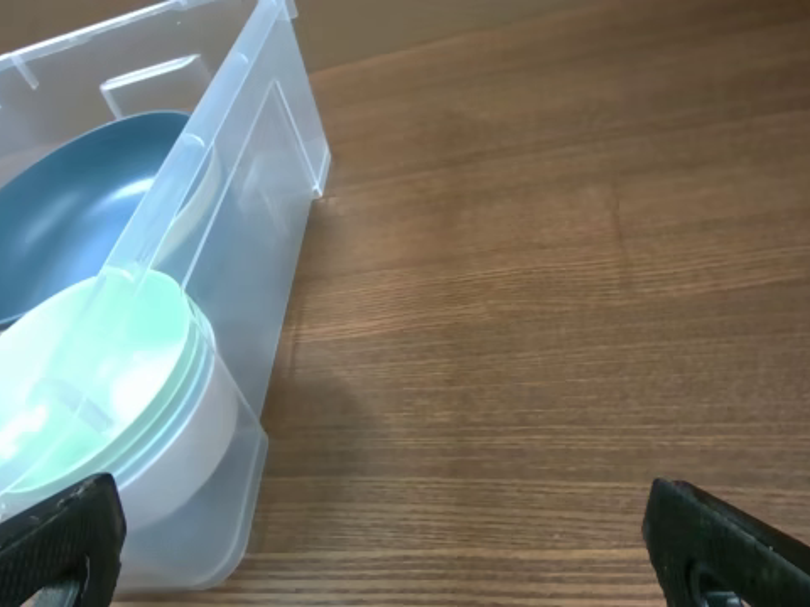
**How far does the camera sit from the container located at (198,58)? Measure in centimetres. A rough figure will do. Number only.**
42

**Gripper needs to face the container located at (198,58). What's the shift across and up/down? Measure in centimetres. A rough figure will do. Number only. Positive means right and up.**
(-16, +7)

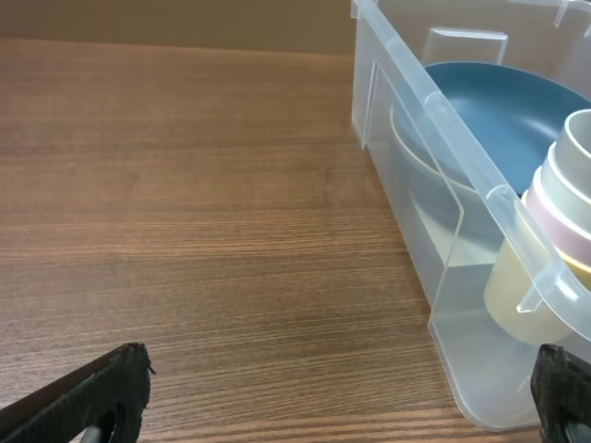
**How far does the camera sit from the blue bowl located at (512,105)? Measure in centimetres. A rough figure will do. Number only.**
40

**Gripper needs to face the blue bowl. What's the shift across and up/down? Measure in centimetres. A rough figure will do. Number only. Use signs: + is right and up.**
(+17, +0)

